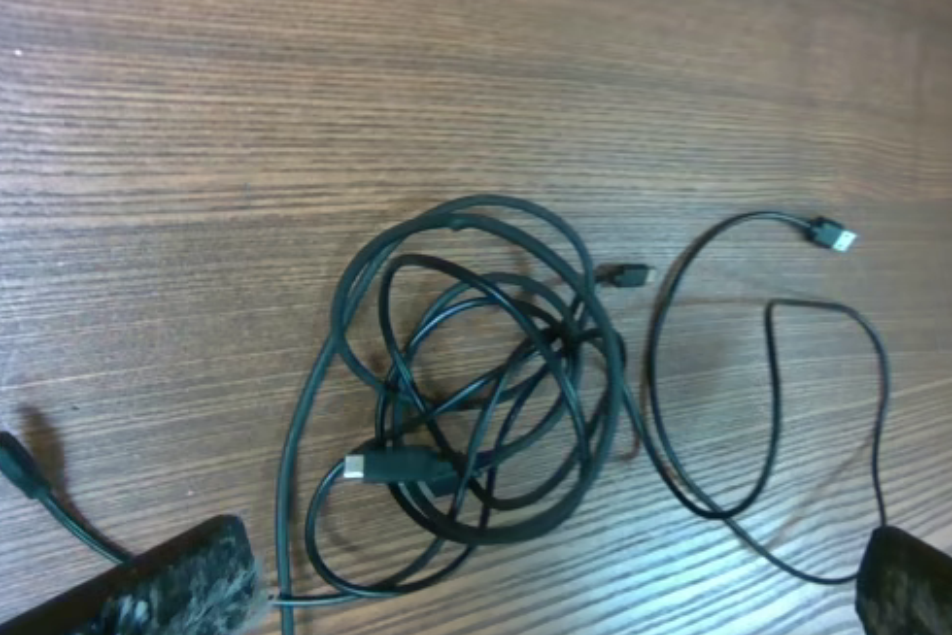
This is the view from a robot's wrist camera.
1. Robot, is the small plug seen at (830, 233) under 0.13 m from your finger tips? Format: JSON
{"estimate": false}
